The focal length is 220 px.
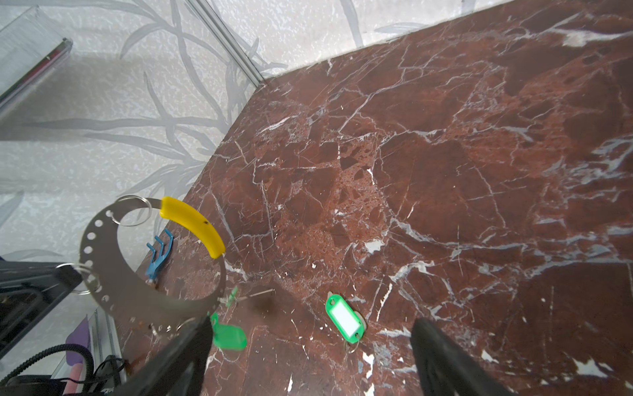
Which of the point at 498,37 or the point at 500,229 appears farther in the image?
the point at 498,37

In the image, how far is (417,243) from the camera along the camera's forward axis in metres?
0.224

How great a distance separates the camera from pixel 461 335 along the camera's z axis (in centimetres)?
17.4

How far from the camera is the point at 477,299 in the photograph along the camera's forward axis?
7.05 inches

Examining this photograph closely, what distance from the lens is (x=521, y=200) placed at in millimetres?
194

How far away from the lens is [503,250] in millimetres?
185

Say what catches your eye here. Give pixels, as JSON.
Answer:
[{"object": "keyring", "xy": [143, 299]}, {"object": "yellow sleeve", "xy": [191, 224]}]

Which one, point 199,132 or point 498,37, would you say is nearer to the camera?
point 498,37

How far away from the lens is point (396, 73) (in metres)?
0.367

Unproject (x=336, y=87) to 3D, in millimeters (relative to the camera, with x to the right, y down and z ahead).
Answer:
(57, -212, 449)

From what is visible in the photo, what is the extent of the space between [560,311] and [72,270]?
0.319 metres

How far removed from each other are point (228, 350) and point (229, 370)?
2.2cm

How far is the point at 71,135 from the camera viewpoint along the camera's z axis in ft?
1.621

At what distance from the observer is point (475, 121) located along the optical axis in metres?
0.252

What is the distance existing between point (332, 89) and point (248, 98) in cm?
42.4

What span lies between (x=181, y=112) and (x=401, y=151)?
2.037 feet

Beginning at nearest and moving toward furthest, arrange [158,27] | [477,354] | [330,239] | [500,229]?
[477,354]
[500,229]
[330,239]
[158,27]

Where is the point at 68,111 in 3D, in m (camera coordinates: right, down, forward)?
(-0.522, -0.181, 0.485)
